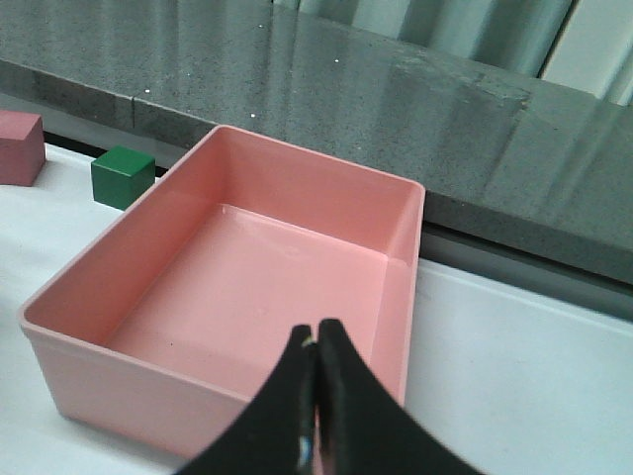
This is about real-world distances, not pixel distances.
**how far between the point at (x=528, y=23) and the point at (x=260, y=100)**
roughly 686 mm

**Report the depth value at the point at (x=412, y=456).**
roughly 63 mm

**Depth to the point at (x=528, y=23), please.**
roughly 1015 mm

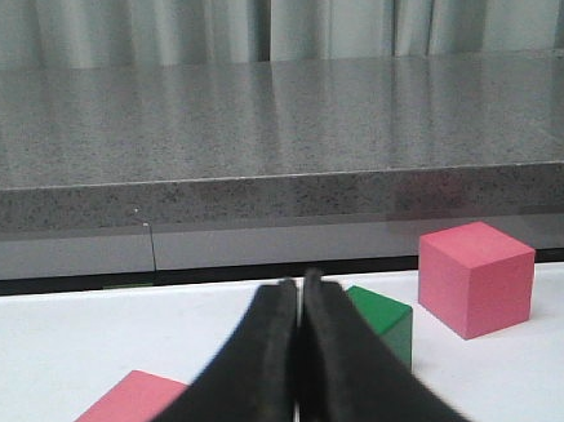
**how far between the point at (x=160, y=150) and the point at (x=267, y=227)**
roughly 141 mm

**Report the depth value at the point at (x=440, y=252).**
roughly 471 mm

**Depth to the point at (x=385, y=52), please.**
roughly 1115 mm

